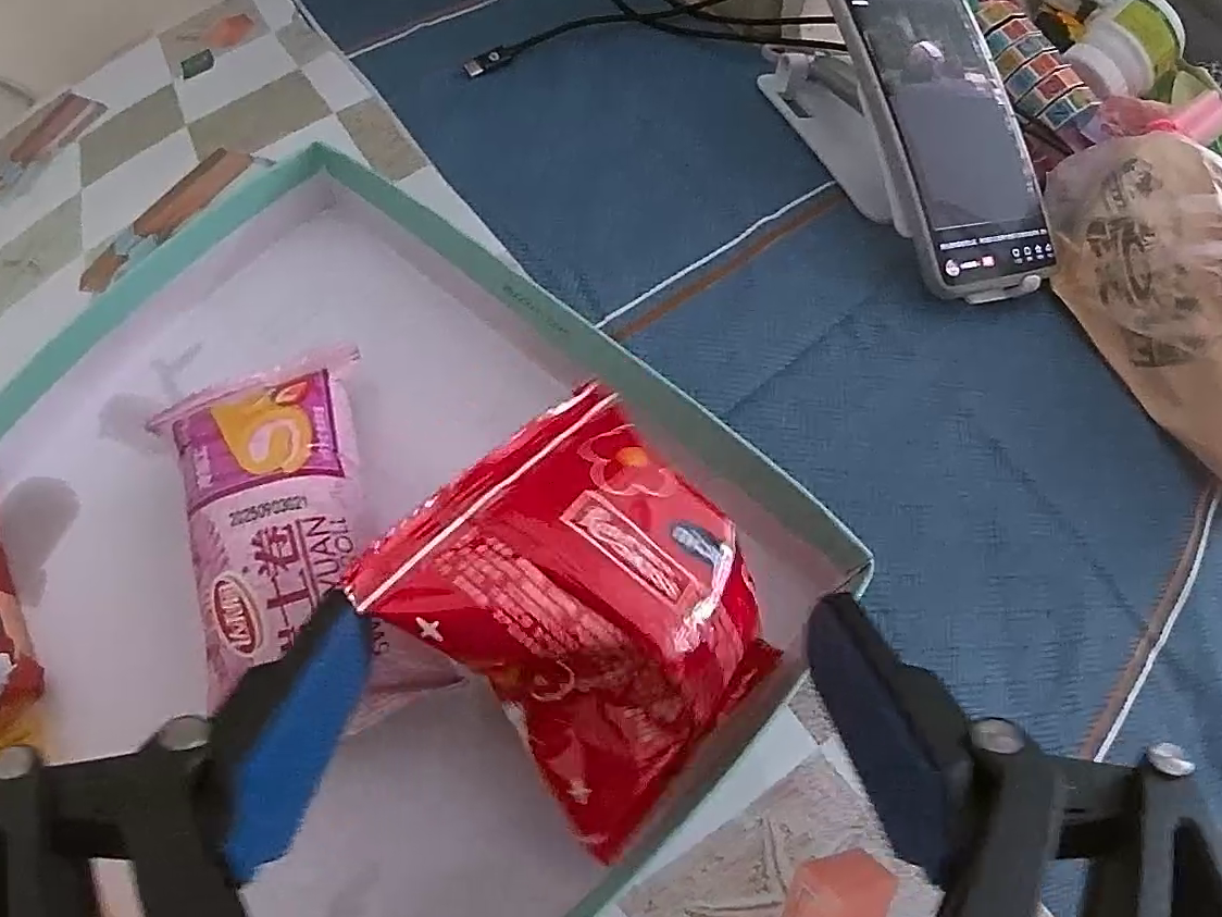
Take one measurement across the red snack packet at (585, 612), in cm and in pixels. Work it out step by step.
Actual size: about 6.0 cm
Edge pixels: (499, 695), (704, 499)
Size in the image = sqrt((704 - 499)^2 + (695 - 499)^2) = 284 px
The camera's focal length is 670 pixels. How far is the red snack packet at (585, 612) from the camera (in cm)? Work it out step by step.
Distance = focal length * actual size / size in the image = 670 * 6.0 / 284 = 14.2 cm
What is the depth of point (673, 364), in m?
0.208
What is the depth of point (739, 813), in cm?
14.4
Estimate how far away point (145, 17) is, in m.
0.327
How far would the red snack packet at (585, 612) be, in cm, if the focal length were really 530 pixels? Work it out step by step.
Distance = focal length * actual size / size in the image = 530 * 6.0 / 284 = 11.2 cm
